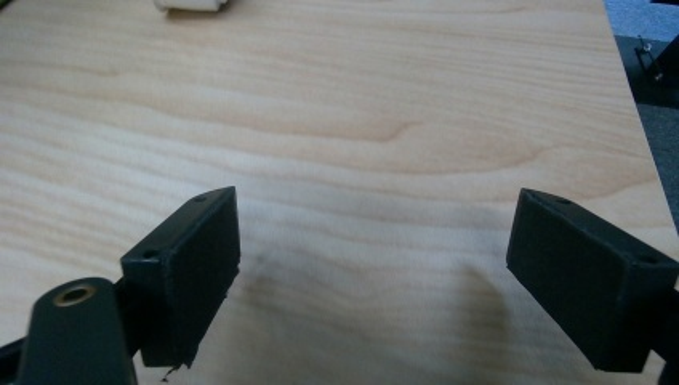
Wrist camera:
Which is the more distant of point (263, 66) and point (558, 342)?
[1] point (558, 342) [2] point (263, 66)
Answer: [2] point (263, 66)
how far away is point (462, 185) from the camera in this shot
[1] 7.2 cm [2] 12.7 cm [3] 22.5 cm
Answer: [2] 12.7 cm
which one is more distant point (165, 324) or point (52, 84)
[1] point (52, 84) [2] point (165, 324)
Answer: [1] point (52, 84)
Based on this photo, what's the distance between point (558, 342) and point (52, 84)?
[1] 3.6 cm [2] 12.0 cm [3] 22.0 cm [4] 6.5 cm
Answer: [3] 22.0 cm
